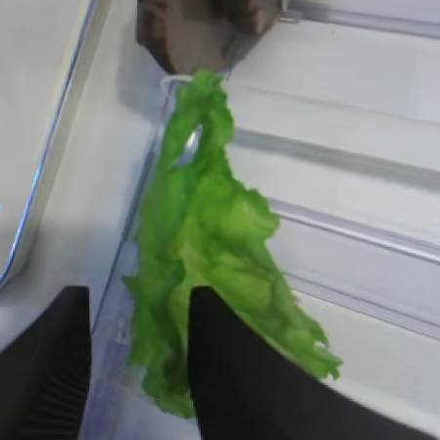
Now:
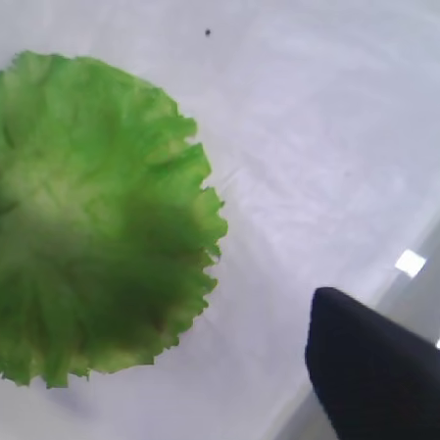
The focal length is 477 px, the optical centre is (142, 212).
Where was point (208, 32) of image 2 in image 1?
out of view
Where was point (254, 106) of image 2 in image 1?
out of view
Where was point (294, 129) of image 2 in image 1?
out of view
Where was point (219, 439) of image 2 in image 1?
[17, 156]
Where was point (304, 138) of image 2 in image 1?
out of view
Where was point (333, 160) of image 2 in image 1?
out of view
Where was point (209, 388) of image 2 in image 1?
[3, 123]
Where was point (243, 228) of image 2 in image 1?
out of view
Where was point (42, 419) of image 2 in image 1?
out of view
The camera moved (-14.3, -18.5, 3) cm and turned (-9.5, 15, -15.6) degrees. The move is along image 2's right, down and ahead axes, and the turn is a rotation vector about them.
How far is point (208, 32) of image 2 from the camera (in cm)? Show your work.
In image 1: out of view, so can't triangulate
Depth ~ 18.2 cm
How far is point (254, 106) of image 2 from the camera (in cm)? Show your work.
In image 1: out of view, so can't triangulate
Depth ~ 18.2 cm
